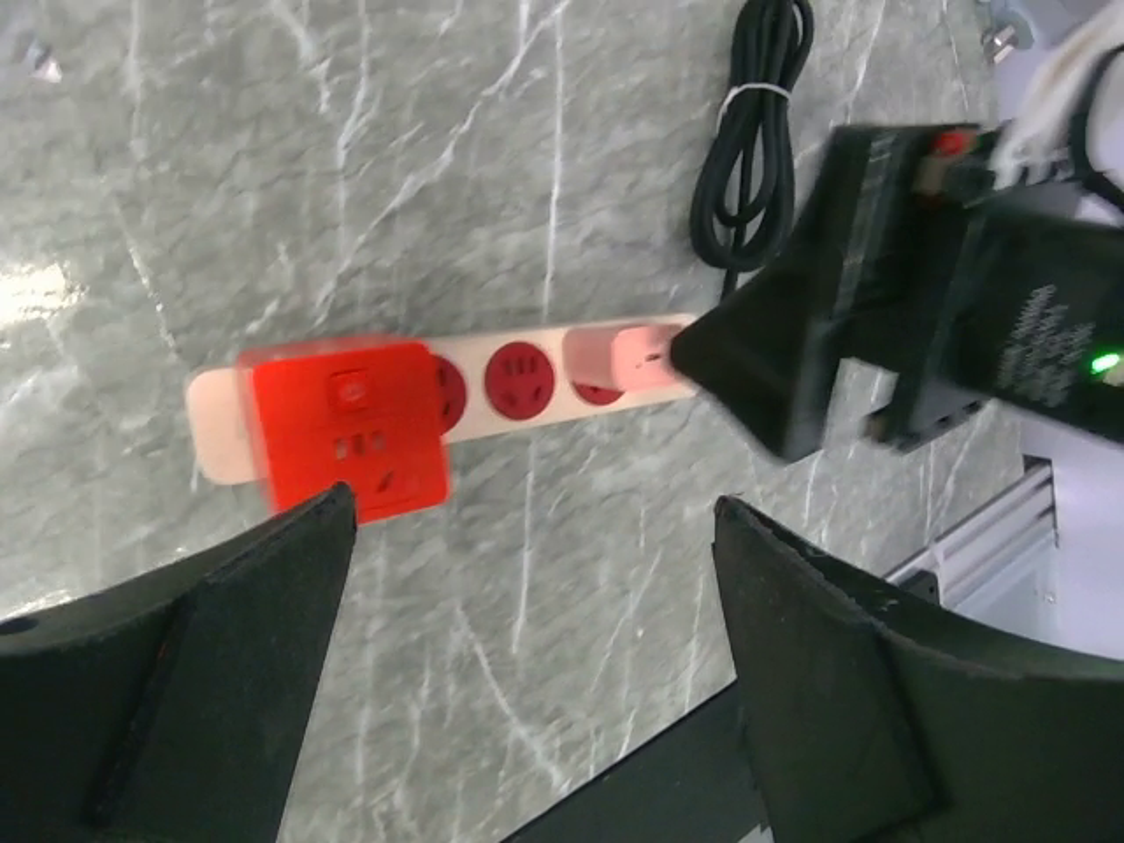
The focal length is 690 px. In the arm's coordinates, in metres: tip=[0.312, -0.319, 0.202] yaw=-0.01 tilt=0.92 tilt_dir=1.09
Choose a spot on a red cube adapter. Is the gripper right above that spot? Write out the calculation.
Red cube adapter: at (345, 411)
Going straight down, the gripper lands at: (394, 452)
Error right in the image ~ -0.016 m
Error up in the image ~ 0.014 m
Image right, in the arm's axes = (cos(yaw), sin(yaw)) = (cos(-0.01), sin(-0.01)) = (1.000, -0.010)
Image up, in the arm's axes = (-sin(yaw), cos(yaw)) = (0.010, 1.000)
Move = error right * image right + error up * image up = -0.016 * (1.000, -0.010) + 0.014 * (0.010, 1.000) = (-0.016, 0.014) m
Target = tip + move = (0.312, -0.319) + (-0.016, 0.014) = (0.296, -0.305) m
Distance to move = sqrt((-0.016)**2 + 0.014**2) = 0.021 m
Lined up (within 0.02 m)? 0.021 >= 0.02, so no
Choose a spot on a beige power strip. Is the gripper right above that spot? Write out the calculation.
Beige power strip: at (223, 455)
Going straight down, the gripper lands at: (394, 452)
Error right in the image ~ -0.048 m
Error up in the image ~ -0.006 m
Image right, in the arm's axes = (cos(yaw), sin(yaw)) = (cos(-0.01), sin(-0.01)) = (1.000, -0.010)
Image up, in the arm's axes = (-sin(yaw), cos(yaw)) = (0.010, 1.000)
Move = error right * image right + error up * image up = -0.048 * (1.000, -0.010) + (-0.006) * (0.010, 1.000) = (-0.048, -0.006) m
Target = tip + move = (0.312, -0.319) + (-0.048, -0.006) = (0.264, -0.325) m
Distance to move = sqrt((-0.048)**2 + (-0.006)**2) = 0.048 m
Lined up (within 0.02 m)? 0.048 >= 0.02, so no
